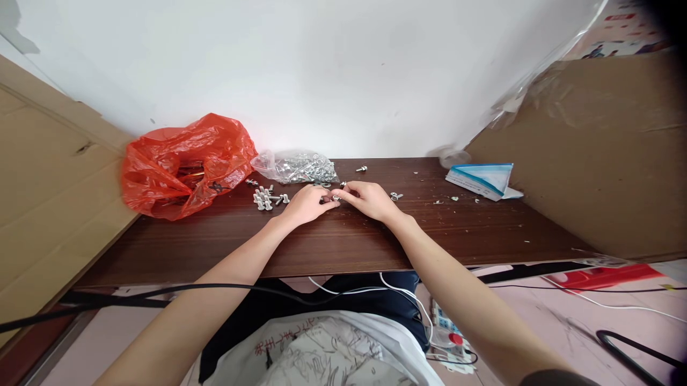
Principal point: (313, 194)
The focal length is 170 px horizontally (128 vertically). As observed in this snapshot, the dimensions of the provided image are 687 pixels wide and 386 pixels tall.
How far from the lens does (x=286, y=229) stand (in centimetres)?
25.5

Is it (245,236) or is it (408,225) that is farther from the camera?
(245,236)

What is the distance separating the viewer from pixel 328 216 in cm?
33.2

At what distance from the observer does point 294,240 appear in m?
0.285

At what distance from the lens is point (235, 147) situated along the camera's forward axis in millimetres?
340

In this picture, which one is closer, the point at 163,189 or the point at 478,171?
the point at 163,189

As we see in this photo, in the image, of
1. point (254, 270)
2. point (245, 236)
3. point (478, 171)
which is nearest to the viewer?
point (254, 270)

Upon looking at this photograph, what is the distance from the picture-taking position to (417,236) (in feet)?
0.820

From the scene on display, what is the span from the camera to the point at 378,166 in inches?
19.29

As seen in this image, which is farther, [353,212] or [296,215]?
[353,212]

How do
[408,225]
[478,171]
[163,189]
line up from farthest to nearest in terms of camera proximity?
[478,171]
[163,189]
[408,225]

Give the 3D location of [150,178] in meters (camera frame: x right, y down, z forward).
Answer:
(-0.316, -0.042, 0.335)

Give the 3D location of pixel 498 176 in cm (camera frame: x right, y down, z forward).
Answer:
(39.4, -5.4, 37.0)

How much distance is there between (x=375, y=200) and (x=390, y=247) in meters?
0.104

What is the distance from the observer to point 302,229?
30.6 cm

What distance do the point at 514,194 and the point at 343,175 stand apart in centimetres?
38.3

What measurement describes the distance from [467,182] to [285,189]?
1.406 ft

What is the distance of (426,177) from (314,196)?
0.342 m

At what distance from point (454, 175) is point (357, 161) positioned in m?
0.240

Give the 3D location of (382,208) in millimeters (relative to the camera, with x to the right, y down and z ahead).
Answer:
(111, 27, 276)

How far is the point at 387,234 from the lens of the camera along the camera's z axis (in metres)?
0.301

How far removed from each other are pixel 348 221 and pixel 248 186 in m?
0.249

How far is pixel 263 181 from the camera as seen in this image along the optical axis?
0.408 m
